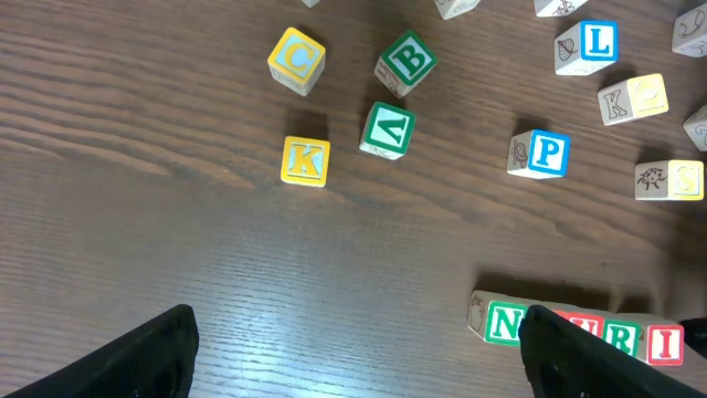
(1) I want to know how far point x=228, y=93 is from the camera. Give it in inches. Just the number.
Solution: 10.4
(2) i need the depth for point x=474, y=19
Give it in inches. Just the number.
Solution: 11.2
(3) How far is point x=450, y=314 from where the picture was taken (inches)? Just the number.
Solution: 11.1
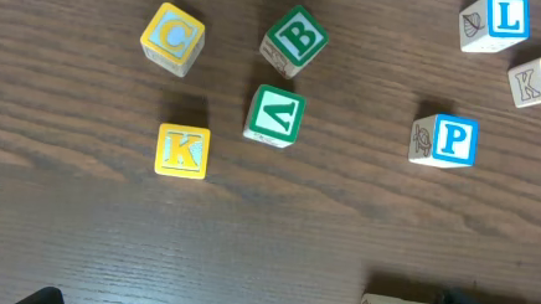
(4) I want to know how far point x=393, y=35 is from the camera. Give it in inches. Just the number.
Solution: 11.8
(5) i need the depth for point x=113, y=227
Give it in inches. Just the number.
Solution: 10.0
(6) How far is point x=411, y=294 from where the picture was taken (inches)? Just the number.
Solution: 11.3
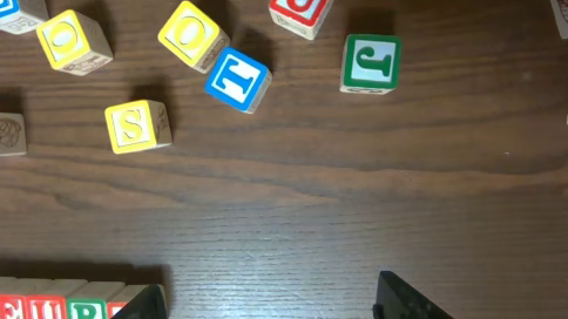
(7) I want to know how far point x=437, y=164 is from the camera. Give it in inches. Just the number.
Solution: 10.0
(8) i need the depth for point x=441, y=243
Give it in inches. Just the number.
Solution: 10.1
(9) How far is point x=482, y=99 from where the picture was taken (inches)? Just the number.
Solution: 9.8
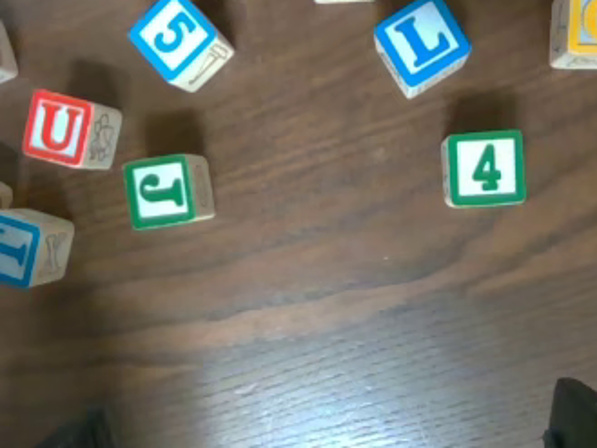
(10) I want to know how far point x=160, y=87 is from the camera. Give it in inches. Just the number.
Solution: 11.4
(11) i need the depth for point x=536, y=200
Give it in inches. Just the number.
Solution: 10.4
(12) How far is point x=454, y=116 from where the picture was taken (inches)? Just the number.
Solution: 10.6
